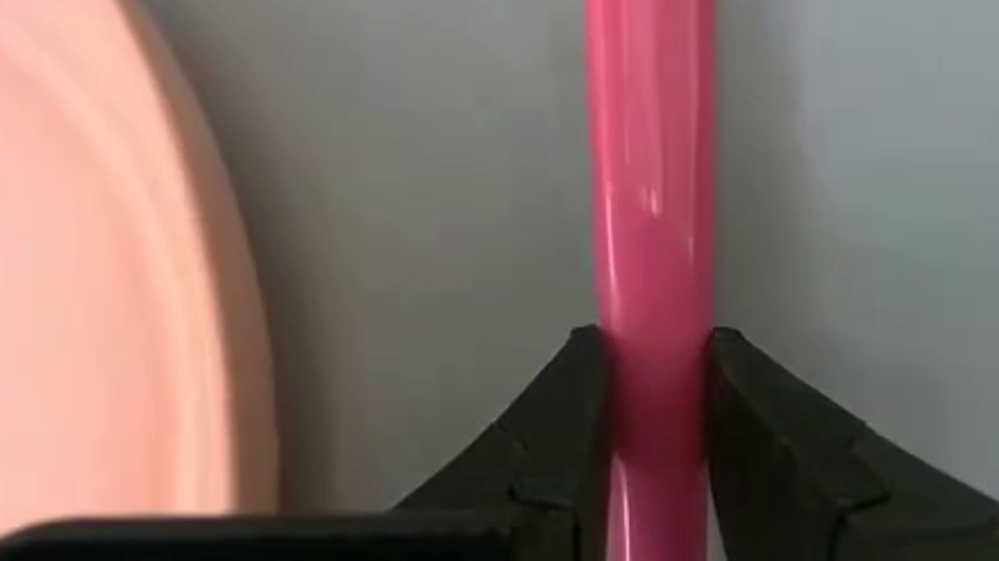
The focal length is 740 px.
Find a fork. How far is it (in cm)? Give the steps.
Pixel: (650, 228)
Edge pixels: (598, 279), (711, 279)
Apparent size = 711 - 598 = 113 px
True size ≈ 1.6 cm
Distance from the camera = focal length * true size / apparent size = 740 * 1.6 / 113 = 10.5 cm
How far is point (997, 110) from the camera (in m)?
0.12
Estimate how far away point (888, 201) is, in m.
0.12
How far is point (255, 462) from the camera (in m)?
0.11
